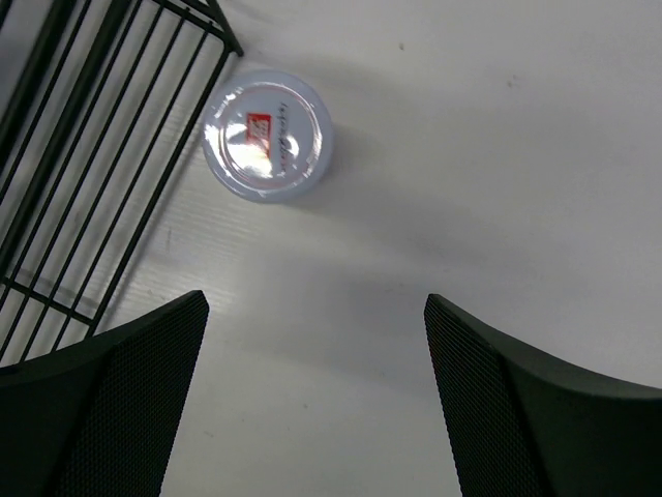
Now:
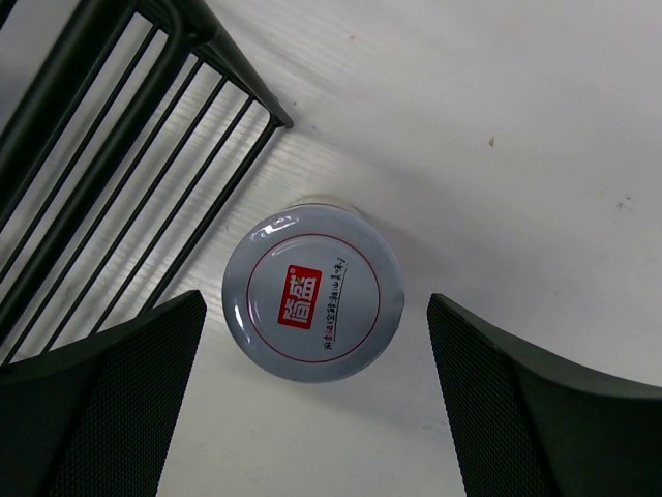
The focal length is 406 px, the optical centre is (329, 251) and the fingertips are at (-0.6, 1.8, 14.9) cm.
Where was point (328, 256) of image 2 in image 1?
[273, 101]
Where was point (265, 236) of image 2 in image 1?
[225, 106]
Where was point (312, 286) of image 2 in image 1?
[266, 127]
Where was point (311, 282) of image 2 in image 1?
[264, 123]
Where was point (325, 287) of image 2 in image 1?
[275, 126]
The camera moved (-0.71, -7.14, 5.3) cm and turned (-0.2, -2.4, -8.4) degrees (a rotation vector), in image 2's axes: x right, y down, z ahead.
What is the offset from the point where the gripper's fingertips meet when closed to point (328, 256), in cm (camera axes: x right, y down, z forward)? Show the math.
In image 1: (273, 101)
Lens distortion: small
Without the rotation = (273, 101) rotated by (0.2, 2.4, 8.4) degrees = (313, 95)
Parallax in y = 95 - 256 = -161 px
Pixels from centre = 95 - 251 = -156 px
Depth = (focal length * move down - pixels from centre * move ahead) / parallax = (406 * (-7.14) - (-156) * 5.3) / (-161) = (-2898.84 - (-826.8)) / (-161) = -2072.04 / (-161) = 12.9 cm
Right of the camera = (x - centre x) * depth / focal length = (328 - 329) * 12.9 / 406 = 0.0 cm
Down from the camera = (y - centre y) * depth / focal length = (256 - 251) * 12.9 / 406 = 0.2 cm
Offset = (right, down, depth) - fingertips = (0.0, 0.2, 12.9) - (-0.6, 1.8, 14.9) = (0.6, -1.6, -2.0) cm
Between the fingers? no
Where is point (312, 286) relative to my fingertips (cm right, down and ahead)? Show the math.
In image 1: (266, 127)
Lens distortion: small
Without the rotation = (266, 127) rotated by (0.2, 2.4, 8.4) degrees = (302, 119)
Parallax in y = 119 - 286 = -167 px
Pixels from centre = 119 - 251 = -132 px
Depth = (focal length * move down - pixels from centre * move ahead) / parallax = (406 * (-7.14) - (-132) * 5.3) / (-167) = (-2898.84 - (-699.6)) / (-167) = -2199.24 / (-167) = 13.2 cm
Right of the camera = (x - centre x) * depth / focal length = (312 - 329) * 13.2 / 406 = -0.6 cm
Down from the camera = (y - centre y) * depth / focal length = (286 - 251) * 13.2 / 406 = 1.1 cm
Offset = (right, down, depth) - fingertips = (-0.6, 1.1, 13.2) - (-0.6, 1.8, 14.9) = (0.0, -0.7, -1.7) cm
Between the fingers? maybe
